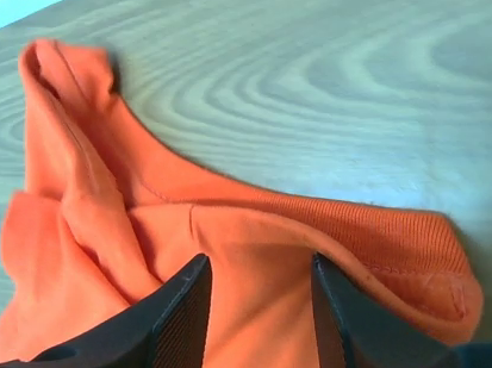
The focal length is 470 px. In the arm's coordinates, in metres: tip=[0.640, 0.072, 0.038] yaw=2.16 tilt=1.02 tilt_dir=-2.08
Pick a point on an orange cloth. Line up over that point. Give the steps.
Orange cloth: at (114, 211)
Going straight down, the gripper lands at: (280, 259)
Offset right in the picture ≈ -0.083 m
Offset up in the picture ≈ 0.016 m
Picture right, in the arm's axes = (cos(yaw), sin(yaw)) = (cos(2.16), sin(2.16)) = (-0.556, 0.831)
Picture up, in the arm's axes = (-sin(yaw), cos(yaw)) = (-0.831, -0.556)
Move = offset right × picture right + offset up × picture up = -0.083 × (-0.556, 0.831) + 0.016 × (-0.831, -0.556) = (0.033, -0.078) m
Target = tip + move = (0.640, 0.072) + (0.033, -0.078) = (0.673, -0.006) m
Length of the move = √(0.033² + (-0.078)²) = 0.085 m
Already lined up (within 0.02 m)? 0.085 ≥ 0.02, so no
